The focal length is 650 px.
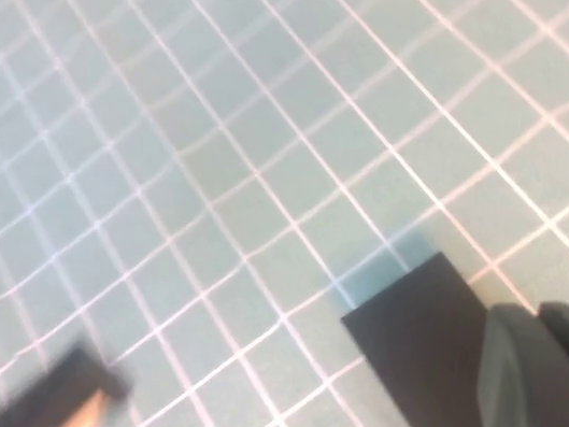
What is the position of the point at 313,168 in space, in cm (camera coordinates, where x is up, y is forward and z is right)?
(3.1, 44.5, 2.0)

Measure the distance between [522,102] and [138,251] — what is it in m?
0.275

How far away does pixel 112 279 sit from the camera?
1.503ft

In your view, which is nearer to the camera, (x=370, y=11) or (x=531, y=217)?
(x=531, y=217)

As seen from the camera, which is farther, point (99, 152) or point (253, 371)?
point (99, 152)

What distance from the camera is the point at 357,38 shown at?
47.3 cm

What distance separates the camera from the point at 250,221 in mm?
443

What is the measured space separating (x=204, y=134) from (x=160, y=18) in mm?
120

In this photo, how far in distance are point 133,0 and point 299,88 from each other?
178 millimetres

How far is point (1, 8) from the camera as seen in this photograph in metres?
0.596

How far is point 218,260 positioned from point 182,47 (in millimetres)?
183

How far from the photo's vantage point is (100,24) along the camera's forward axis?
0.553 meters

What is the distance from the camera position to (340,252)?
0.417 m

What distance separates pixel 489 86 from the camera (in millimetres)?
430

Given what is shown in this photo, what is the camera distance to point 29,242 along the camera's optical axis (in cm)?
49.3

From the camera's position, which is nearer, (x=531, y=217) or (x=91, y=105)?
(x=531, y=217)

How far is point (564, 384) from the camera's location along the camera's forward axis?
0.233ft

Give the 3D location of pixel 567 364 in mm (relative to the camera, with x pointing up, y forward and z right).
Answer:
(-19, 81, 35)

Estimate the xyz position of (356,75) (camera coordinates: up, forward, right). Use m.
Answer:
(0.097, 0.463, 0.051)

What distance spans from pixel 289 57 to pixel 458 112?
131mm

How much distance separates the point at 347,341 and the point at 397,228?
78mm
